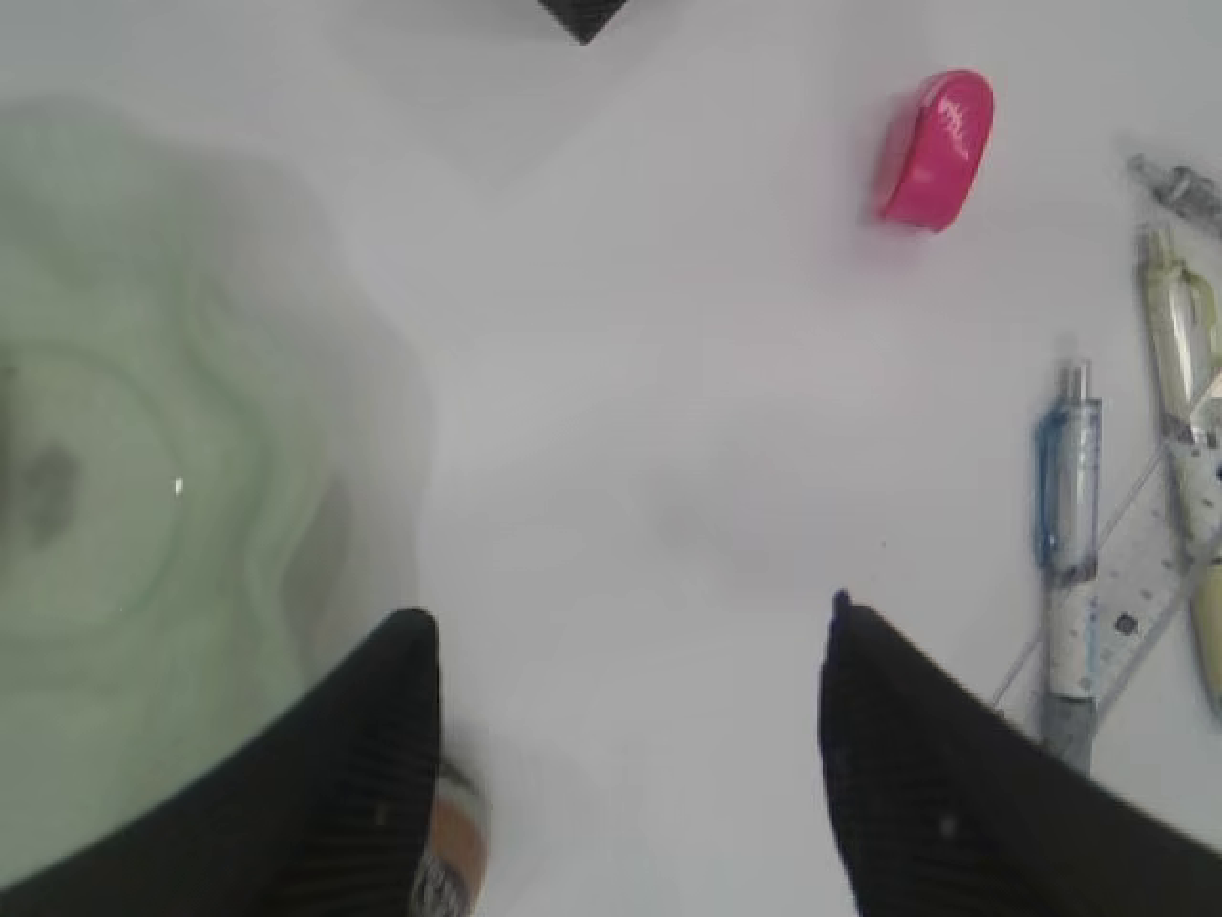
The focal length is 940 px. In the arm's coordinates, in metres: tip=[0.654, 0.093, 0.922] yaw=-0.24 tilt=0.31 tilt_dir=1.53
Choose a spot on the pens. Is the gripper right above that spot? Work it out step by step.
Pens: pixel (1070, 518)
Where the gripper would land: (656, 502)
Offset right in the picture ≈ 0.116 m
Offset up in the picture ≈ -0.003 m
Picture right, in the arm's axes = (cos(yaw), sin(yaw)) = (cos(-0.24), sin(-0.24)) = (0.971, -0.238)
Picture up, in the arm's axes = (-sin(yaw), cos(yaw)) = (0.238, 0.971)
Move = offset right · picture right + offset up · picture up = 0.116 · (0.971, -0.238) + (-0.003) · (0.238, 0.971) = (0.112, -0.031) m
Target = tip + move = (0.654, 0.093) + (0.112, -0.031) = (0.766, 0.062) m
Distance to move = √(0.112² + (-0.031)²) = 0.116 m
Lined up (within 0.02 m)? 0.116 ≥ 0.02, so no
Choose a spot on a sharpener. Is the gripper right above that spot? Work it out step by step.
Sharpener: pixel (932, 148)
Where the gripper would land: (656, 502)
Offset right in the picture ≈ 0.069 m
Offset up in the picture ≈ 0.095 m
Picture right, in the arm's axes = (cos(yaw), sin(yaw)) = (cos(-0.24), sin(-0.24)) = (0.971, -0.238)
Picture up, in the arm's axes = (-sin(yaw), cos(yaw)) = (0.238, 0.971)
Move = offset right · picture right + offset up · picture up = 0.069 · (0.971, -0.238) + 0.095 · (0.238, 0.971) = (0.090, 0.076) m
Target = tip + move = (0.654, 0.093) + (0.090, 0.076) = (0.744, 0.169) m
Distance to move = √(0.090² + 0.076²) = 0.118 m
Lined up (within 0.02 m)? 0.118 ≥ 0.02, so no
